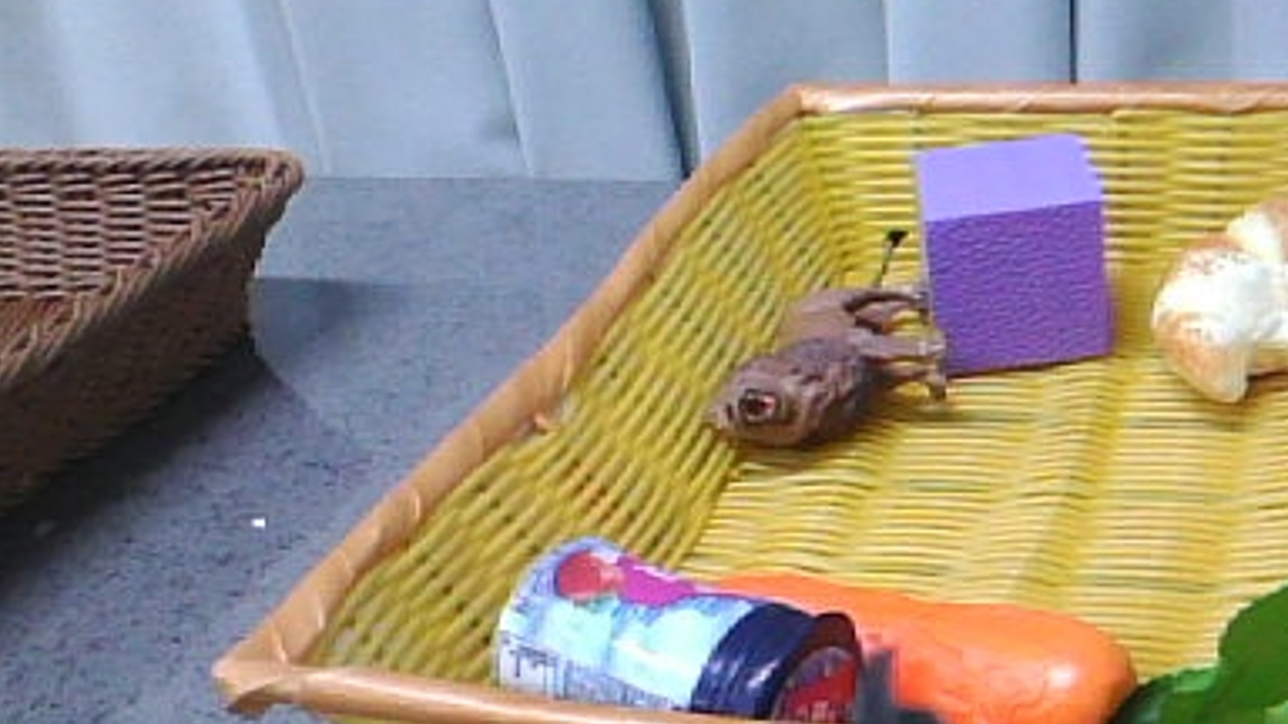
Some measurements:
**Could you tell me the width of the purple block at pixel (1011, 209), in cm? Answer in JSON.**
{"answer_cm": 6}

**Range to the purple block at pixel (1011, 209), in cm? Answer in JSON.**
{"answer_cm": 54}

